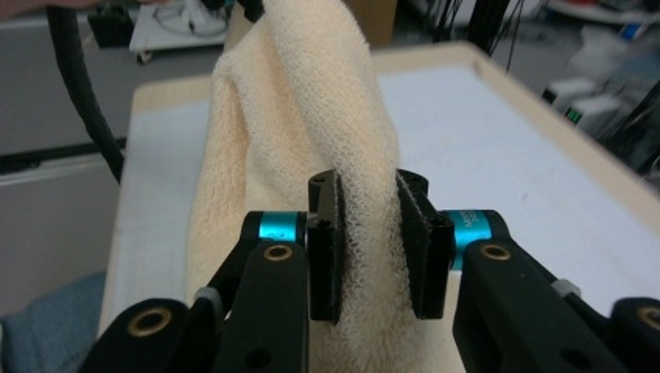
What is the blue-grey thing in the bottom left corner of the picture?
Some blue-grey fabric
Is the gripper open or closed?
Closed on the fabric
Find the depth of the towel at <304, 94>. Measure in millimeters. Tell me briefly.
118 millimeters or so.
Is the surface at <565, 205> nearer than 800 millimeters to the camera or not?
yes
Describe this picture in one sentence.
A black two-jaw gripper with blue bands pinches a cream-coloured towel above a white board with a light wooden edge, in a cluttered room.
